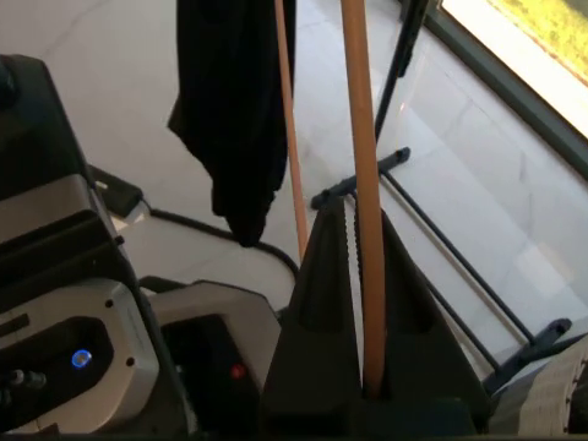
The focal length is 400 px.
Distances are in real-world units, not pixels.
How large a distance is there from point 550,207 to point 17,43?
5.672 feet

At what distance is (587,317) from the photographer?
2.924 feet

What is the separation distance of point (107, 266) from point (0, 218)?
0.107 metres

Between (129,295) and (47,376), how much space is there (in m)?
0.092

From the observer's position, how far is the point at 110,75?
1.279m

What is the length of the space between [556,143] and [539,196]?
0.183 meters

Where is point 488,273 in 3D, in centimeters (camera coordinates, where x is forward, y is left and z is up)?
(96.2, -48.4, -13.3)

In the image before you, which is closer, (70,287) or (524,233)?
(70,287)

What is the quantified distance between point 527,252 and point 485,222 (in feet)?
0.413

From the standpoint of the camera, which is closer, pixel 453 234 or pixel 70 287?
pixel 70 287

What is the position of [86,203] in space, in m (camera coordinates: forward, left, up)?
(0.394, 0.201, 0.016)

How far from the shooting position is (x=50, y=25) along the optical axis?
1.388m

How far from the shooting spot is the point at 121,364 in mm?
337

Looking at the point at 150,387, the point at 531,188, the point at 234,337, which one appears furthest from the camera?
the point at 531,188

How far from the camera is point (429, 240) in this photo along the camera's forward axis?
101.6 cm

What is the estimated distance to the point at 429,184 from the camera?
108.9 centimetres

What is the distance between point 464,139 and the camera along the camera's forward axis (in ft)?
3.768

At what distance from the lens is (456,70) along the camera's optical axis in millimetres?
1265

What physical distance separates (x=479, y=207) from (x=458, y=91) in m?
0.417

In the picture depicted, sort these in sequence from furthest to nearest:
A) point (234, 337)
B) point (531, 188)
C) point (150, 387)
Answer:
point (531, 188) > point (234, 337) > point (150, 387)

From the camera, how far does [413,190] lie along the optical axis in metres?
1.084

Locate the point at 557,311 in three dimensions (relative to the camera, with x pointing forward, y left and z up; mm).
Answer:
(905, -629, -217)
